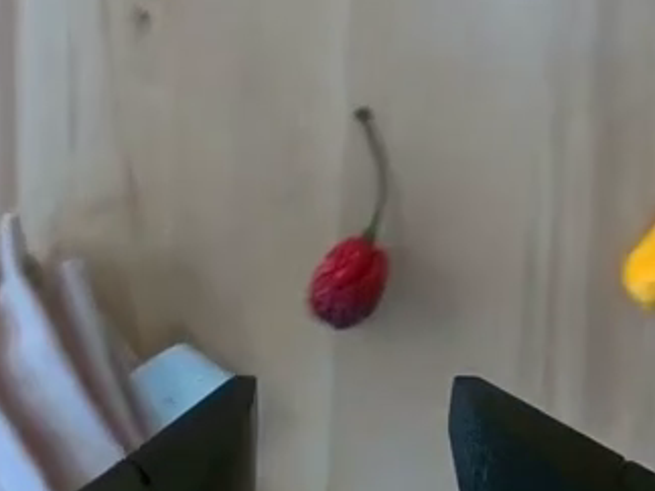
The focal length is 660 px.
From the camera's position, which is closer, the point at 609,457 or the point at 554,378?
the point at 609,457

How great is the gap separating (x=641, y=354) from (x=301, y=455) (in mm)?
91

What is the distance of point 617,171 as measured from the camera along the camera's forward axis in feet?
0.531

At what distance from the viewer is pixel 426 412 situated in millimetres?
169

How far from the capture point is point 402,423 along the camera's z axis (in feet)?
0.556

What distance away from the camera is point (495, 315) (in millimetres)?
166

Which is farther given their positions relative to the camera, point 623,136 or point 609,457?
point 623,136

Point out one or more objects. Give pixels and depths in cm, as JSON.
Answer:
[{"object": "small red cherry", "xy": [347, 285], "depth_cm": 15.6}]

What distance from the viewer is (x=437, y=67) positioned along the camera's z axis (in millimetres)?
164

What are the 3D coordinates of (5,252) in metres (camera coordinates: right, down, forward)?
(-0.084, 0.002, 0.169)

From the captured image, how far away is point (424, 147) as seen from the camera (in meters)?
0.165

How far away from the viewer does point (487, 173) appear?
164mm

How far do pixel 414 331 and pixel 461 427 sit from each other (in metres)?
0.072

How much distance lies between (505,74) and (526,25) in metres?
0.012

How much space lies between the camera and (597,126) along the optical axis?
162 mm

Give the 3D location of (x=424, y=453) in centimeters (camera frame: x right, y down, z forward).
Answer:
(2.6, 5.5, 17.0)

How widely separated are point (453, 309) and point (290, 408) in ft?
0.163
